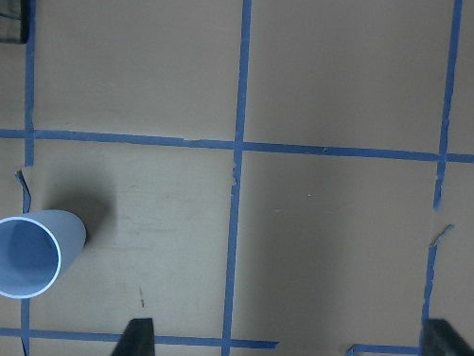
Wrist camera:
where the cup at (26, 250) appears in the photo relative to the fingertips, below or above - above
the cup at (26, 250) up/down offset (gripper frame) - down by 6.3 centimetres
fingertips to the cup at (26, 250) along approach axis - 31.0 centimetres
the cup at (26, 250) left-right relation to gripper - left
